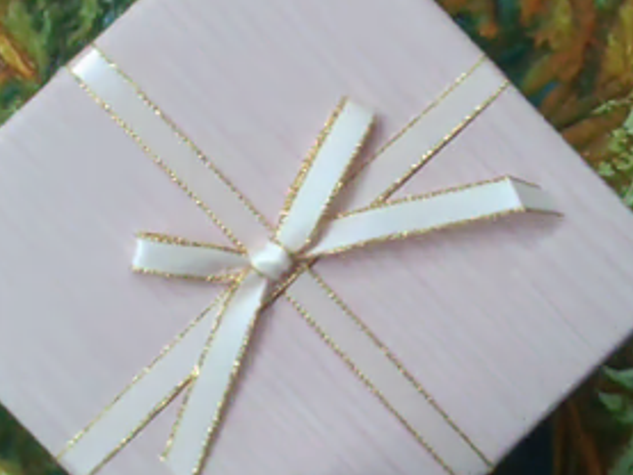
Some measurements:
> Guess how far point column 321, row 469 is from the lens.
26.6 cm
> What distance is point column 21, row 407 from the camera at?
25.8 cm
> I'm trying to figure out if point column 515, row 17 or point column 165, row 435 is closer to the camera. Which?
point column 165, row 435
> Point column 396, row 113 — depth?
26.5 cm
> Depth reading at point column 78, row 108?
25.8 cm
